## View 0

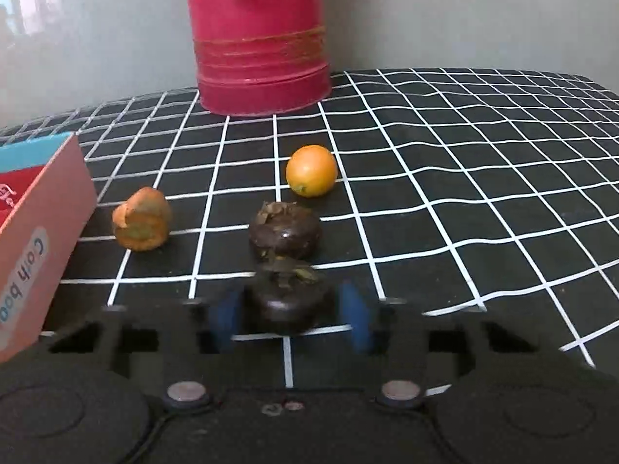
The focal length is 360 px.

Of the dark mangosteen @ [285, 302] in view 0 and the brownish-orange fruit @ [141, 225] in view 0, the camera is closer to the dark mangosteen.
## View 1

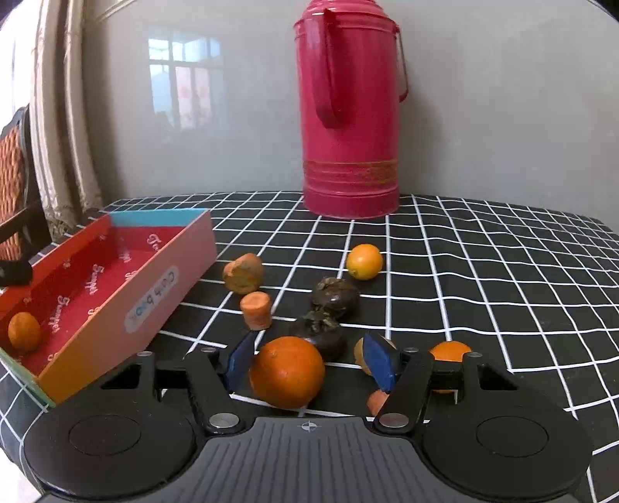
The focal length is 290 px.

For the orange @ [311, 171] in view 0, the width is 3 centimeters.
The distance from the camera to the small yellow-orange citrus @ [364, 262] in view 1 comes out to 25 centimeters.
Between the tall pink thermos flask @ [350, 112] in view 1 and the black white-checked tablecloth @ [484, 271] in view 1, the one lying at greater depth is the tall pink thermos flask.
